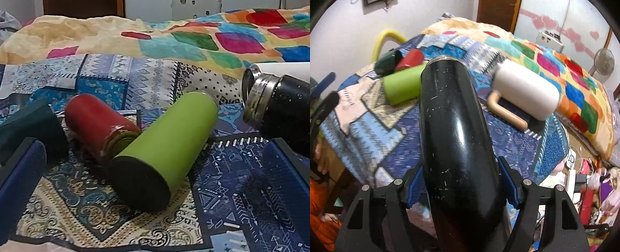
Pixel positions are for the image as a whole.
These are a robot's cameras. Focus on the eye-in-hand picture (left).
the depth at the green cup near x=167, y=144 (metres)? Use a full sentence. From where the picture was taken, the green cup near x=167, y=144 is about 0.24 metres away.
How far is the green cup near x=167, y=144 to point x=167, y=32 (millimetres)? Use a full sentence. Going straight from the green cup near x=167, y=144 to point x=167, y=32 covers 653 millimetres.
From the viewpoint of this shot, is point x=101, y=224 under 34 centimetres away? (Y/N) Y
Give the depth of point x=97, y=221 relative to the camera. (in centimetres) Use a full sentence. Point x=97, y=221 is at a depth of 23 centimetres.
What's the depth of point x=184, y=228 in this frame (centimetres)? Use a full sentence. From where the picture was taken, point x=184, y=228 is about 22 centimetres away.
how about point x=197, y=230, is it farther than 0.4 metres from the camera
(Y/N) N
